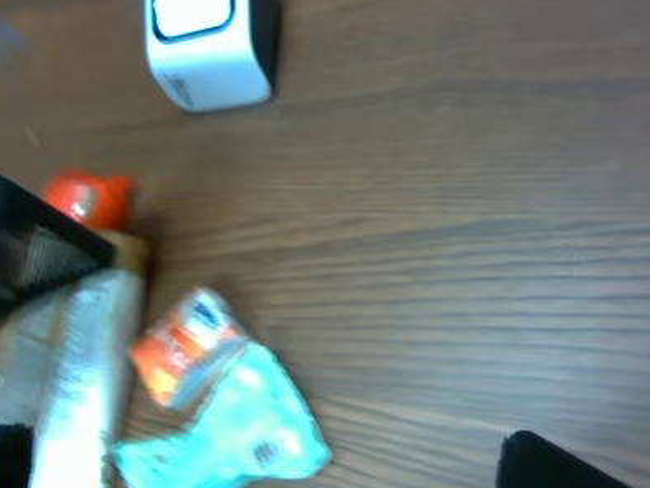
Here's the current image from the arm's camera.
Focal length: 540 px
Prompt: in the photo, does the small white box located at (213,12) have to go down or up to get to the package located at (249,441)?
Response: Down.

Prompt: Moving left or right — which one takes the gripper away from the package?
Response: Right.

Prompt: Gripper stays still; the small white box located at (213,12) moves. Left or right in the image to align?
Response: Right.

